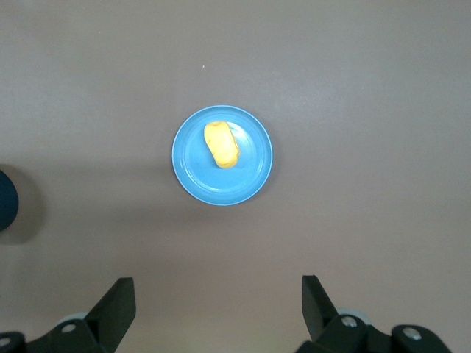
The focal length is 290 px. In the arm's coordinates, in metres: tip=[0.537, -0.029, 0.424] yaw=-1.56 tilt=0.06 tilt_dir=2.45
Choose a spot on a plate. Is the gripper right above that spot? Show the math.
Plate: at (250, 176)
Going straight down, the gripper lands at: (237, 173)
Error right in the image ≈ 0.026 m
Error up in the image ≈ -0.006 m
Image right, in the arm's axes = (cos(yaw), sin(yaw)) = (cos(-1.56), sin(-1.56)) = (0.011, -1.000)
Image up, in the arm's axes = (-sin(yaw), cos(yaw)) = (1.000, 0.011)
Move = error right × image right + error up × image up = 0.026 × (0.011, -1.000) + (-0.006) × (1.000, 0.011) = (-0.006, -0.026) m
New position = tip + move = (0.537, -0.029) + (-0.006, -0.026) = (0.531, -0.055) m
Distance to move = √((-0.006)² + (-0.026)²) = 0.027 m
Lined up (within 0.02 m)? 0.027 ≥ 0.02, so no
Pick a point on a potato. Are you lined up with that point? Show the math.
Potato: at (221, 143)
Going straight down, the gripper lands at: (237, 173)
Error right in the image ≈ -0.028 m
Error up in the image ≈ 0.063 m
Image right, in the arm's axes = (cos(yaw), sin(yaw)) = (cos(-1.56), sin(-1.56)) = (0.011, -1.000)
Image up, in the arm's axes = (-sin(yaw), cos(yaw)) = (1.000, 0.011)
Move = error right × image right + error up × image up = -0.028 × (0.011, -1.000) + 0.063 × (1.000, 0.011) = (0.063, 0.029) m
New position = tip + move = (0.537, -0.029) + (0.063, 0.029) = (0.600, 0.000) m
Distance to move = √(0.063² + 0.029²) = 0.069 m
Lined up (within 0.02 m)? 0.069 ≥ 0.02, so no
